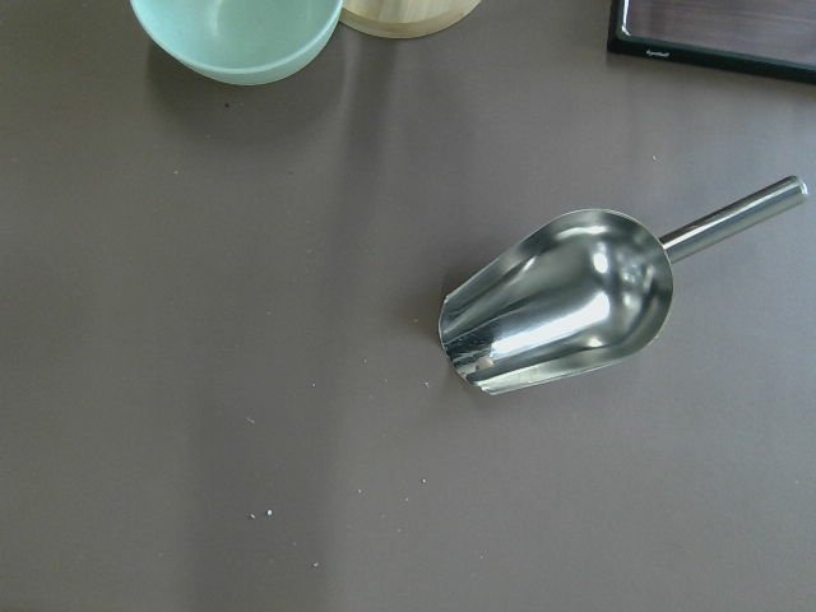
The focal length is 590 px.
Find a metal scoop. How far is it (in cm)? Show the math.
Location: (576, 298)
Opposite edges: (587, 210), (661, 325)
Size in the image = √((661 − 587)² + (325 − 210)²) = 137 px
Real size ≈ 8.4 cm
Depth = focal length × real size ÷ size in the image = 590 × 8.4 ÷ 137 = 36.2 cm
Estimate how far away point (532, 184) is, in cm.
41.0
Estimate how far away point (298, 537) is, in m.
0.38
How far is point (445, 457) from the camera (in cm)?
39.0
